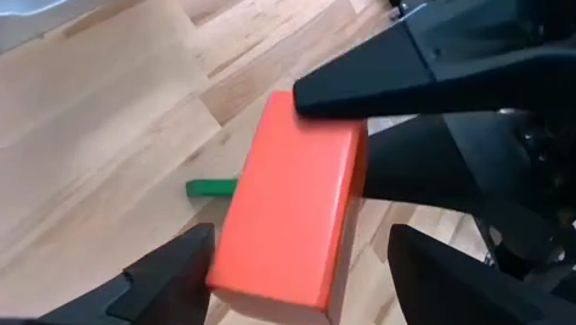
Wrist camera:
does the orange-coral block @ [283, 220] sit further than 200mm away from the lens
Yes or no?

no

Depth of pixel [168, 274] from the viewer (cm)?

7.1cm

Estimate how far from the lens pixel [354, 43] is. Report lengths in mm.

537mm

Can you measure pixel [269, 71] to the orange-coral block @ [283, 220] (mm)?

355mm

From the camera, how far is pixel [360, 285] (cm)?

46.8cm

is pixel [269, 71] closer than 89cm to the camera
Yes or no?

yes

